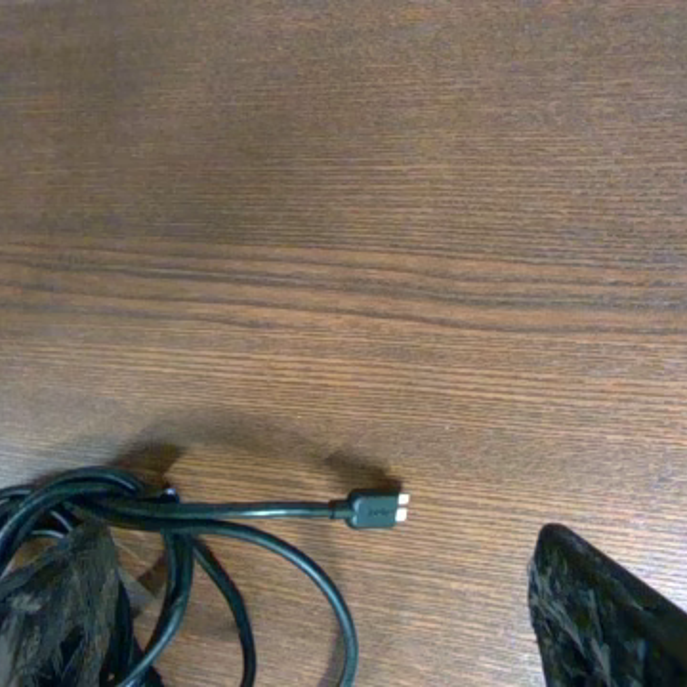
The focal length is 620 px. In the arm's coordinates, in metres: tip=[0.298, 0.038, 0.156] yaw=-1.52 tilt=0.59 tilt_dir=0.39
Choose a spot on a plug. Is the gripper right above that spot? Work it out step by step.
Plug: at (373, 506)
Going straight down, the gripper lands at: (415, 476)
Offset right in the image ~ -0.016 m
Offset up in the image ~ -0.011 m
Image right, in the arm's axes = (cos(yaw), sin(yaw)) = (cos(-1.52), sin(-1.52)) = (0.051, -0.999)
Image up, in the arm's axes = (-sin(yaw), cos(yaw)) = (0.999, 0.051)
Move = offset right * image right + offset up * image up = -0.016 * (0.051, -0.999) + (-0.011) * (0.999, 0.051) = (-0.012, 0.015) m
Target = tip + move = (0.298, 0.038) + (-0.012, 0.015) = (0.286, 0.053) m
Distance to move = sqrt((-0.012)**2 + 0.015**2) = 0.019 m
Lined up (within 0.02 m)? 0.019 < 0.02, so yes
